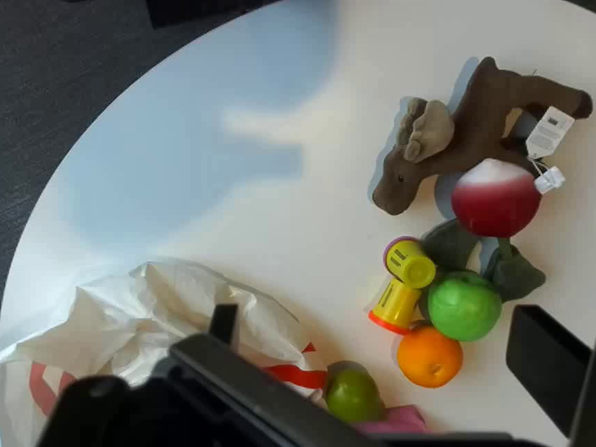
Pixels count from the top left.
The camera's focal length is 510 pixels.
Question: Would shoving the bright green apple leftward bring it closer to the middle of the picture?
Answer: Yes.

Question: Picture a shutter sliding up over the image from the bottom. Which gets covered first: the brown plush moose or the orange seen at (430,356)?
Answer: The orange.

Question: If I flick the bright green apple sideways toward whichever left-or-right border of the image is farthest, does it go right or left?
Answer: Left.

